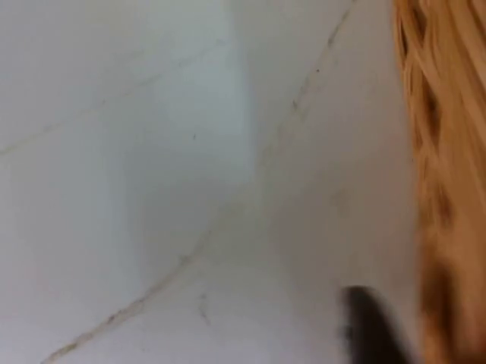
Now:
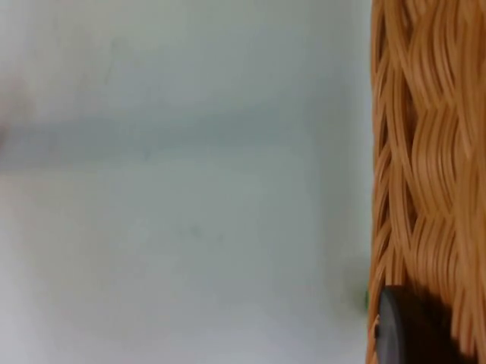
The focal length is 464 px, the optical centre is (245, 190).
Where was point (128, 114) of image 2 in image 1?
out of view
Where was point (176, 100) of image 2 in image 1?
out of view
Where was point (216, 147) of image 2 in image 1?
out of view
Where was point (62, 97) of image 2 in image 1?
out of view
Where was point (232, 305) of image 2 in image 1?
out of view
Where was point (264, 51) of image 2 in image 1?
out of view
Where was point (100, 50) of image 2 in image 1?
out of view
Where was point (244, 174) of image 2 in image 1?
out of view
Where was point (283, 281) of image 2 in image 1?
out of view
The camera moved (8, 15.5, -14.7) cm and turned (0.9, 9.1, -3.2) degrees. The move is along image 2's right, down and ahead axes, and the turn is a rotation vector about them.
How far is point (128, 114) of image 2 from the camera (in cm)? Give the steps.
In image 1: out of view, so can't triangulate
Estimated depth ≈ 29.3 cm
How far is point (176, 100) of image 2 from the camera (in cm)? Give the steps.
In image 1: out of view, so can't triangulate
Estimated depth ≈ 30.4 cm
